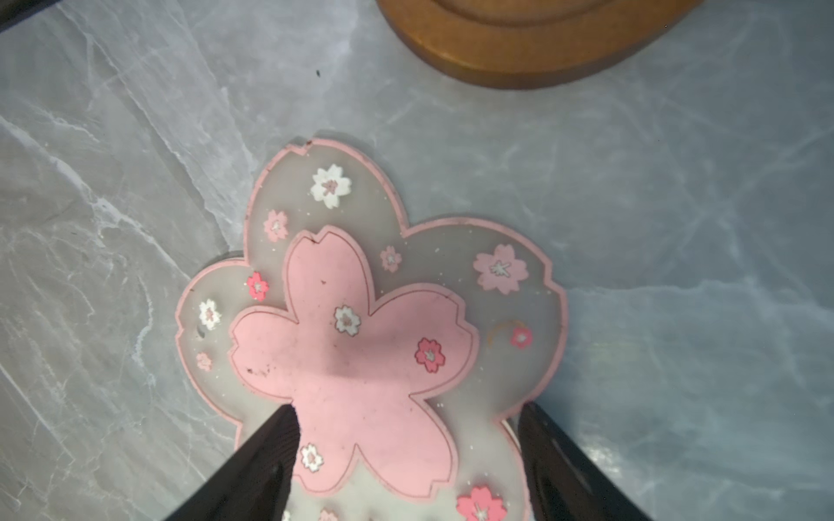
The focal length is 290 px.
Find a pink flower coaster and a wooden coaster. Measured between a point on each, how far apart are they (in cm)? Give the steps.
Pink flower coaster: at (383, 322), depth ≈ 10.4 cm
Wooden coaster: at (502, 44), depth ≈ 7.9 cm
Offset across the image ≈ 8.3 cm
Depth offset = 10.4 − 7.9 = 2.5 cm
Distance = √(offset across the image² + depth offset²) = √(8.3² + 2.5²) = 8.7 cm
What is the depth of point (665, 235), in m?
0.08
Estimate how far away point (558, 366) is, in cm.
9.2
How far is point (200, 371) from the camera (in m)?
0.13
